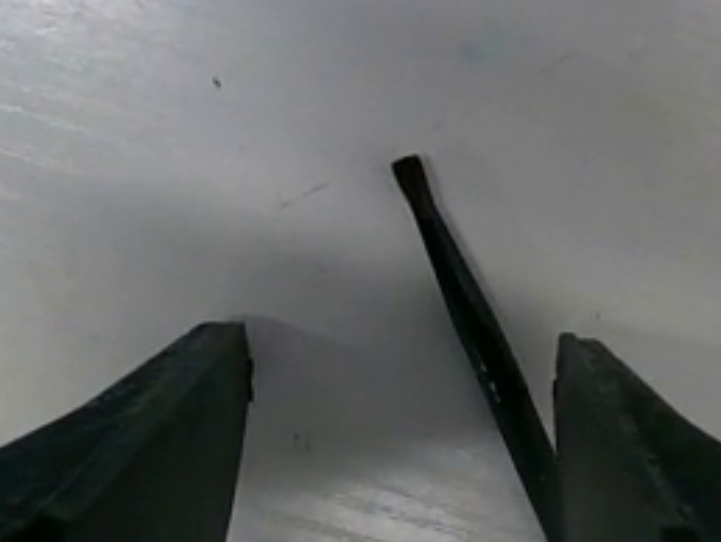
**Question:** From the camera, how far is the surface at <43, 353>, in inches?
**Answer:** around 5.9 inches

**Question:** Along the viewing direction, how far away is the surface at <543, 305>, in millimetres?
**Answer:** around 155 millimetres

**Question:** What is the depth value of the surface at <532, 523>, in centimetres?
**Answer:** around 16.2 centimetres

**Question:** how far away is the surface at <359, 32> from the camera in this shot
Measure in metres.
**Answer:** around 0.144 metres

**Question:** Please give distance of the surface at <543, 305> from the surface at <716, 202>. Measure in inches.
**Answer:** around 1.1 inches

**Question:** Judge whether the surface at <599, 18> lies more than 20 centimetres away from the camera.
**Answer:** no

